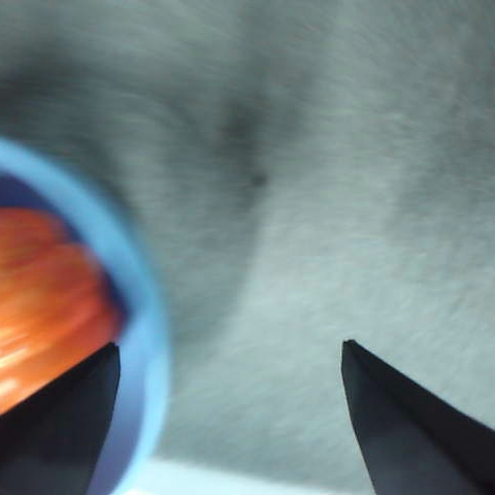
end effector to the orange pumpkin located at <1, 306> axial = 1.1 cm
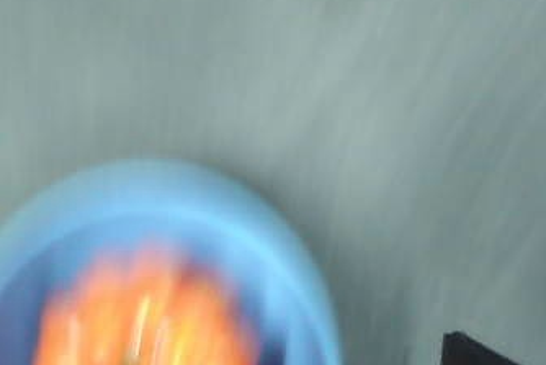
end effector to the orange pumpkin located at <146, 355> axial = 11.1 cm
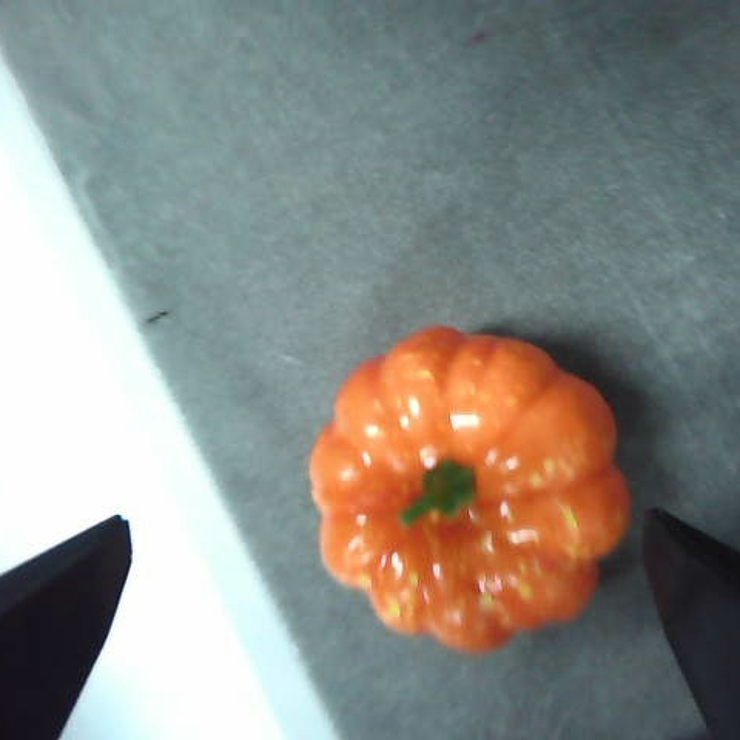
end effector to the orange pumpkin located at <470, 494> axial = 3.7 cm
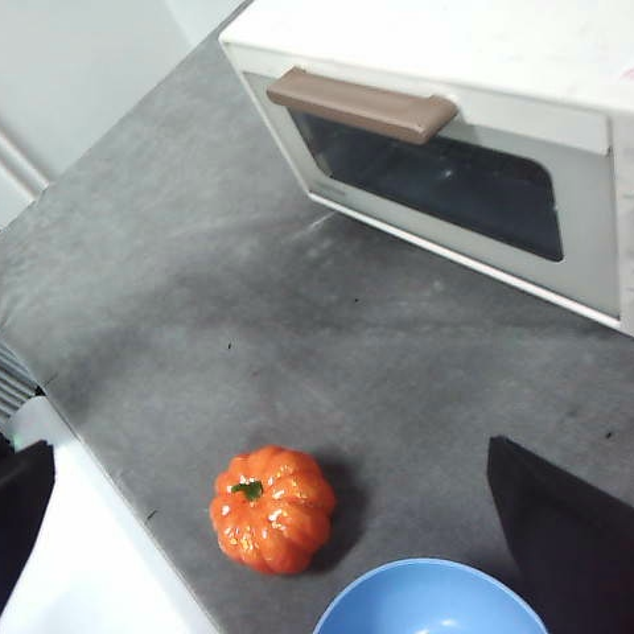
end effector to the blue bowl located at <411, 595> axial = 15.6 cm
